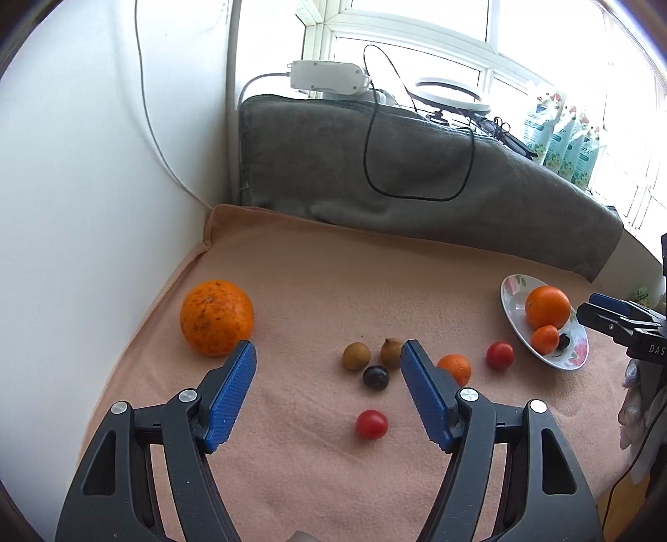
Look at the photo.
The camera is separated from pixel (372, 164) by thirty-two centimetres.
Looking through the camera, pixel (263, 405) is about nineteen centimetres away.
The camera sees pixel (175, 293) at a depth of twenty-six centimetres.
The distance between the camera and pixel (154, 435) comes out to six centimetres.
